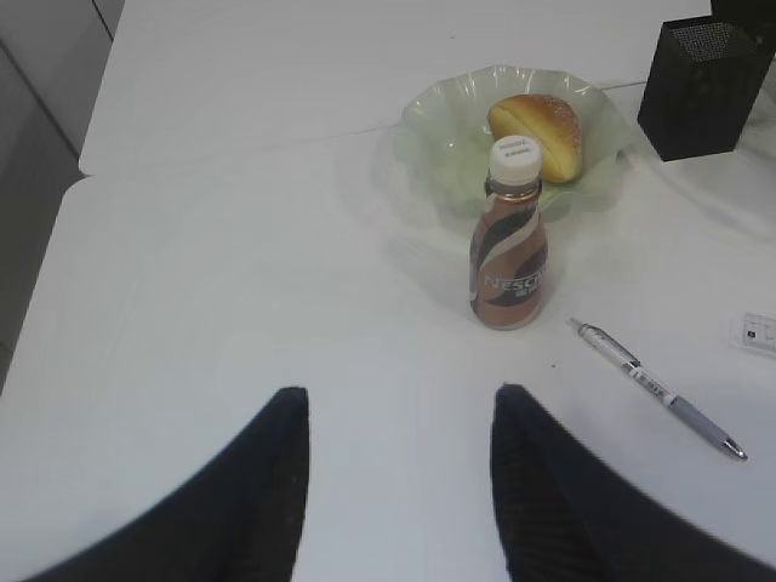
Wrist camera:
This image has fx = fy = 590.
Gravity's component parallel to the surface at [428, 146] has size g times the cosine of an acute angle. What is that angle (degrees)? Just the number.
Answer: 41
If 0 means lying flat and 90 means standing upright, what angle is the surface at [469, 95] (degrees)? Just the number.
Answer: 46
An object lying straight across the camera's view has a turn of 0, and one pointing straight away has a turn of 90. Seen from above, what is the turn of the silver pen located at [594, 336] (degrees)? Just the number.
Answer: 54
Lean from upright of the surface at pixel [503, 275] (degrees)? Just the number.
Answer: 8
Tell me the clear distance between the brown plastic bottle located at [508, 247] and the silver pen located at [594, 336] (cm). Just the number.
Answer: 2.4
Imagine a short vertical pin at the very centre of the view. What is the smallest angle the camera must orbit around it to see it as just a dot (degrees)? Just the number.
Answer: 39
